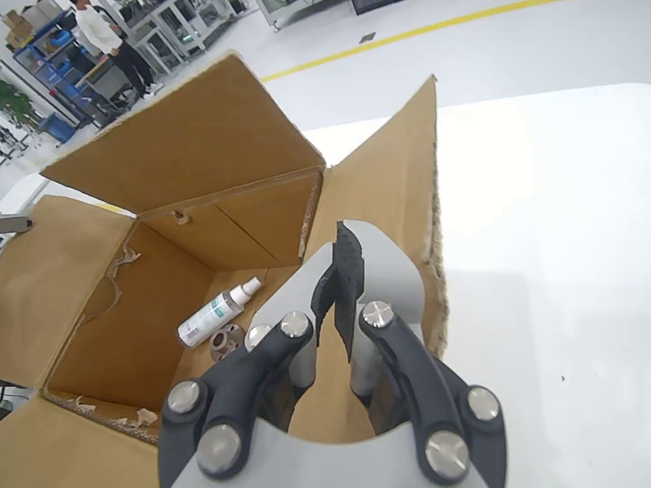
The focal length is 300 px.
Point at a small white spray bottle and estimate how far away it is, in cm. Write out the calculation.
Position in the image: (229, 301)
Edges: (181, 341), (259, 280)
Size in pixels = √((259 − 181)² + (341 − 280)²) = 99 px
True size ≈ 13.9 cm
Distance from the camera = focal length × true size / size in pixels = 300 × 13.9 / 99 = 42.1 cm
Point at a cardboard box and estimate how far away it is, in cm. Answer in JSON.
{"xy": [56, 317], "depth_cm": 33.7}
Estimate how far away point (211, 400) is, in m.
0.07
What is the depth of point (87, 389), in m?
0.35
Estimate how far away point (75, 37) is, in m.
4.22
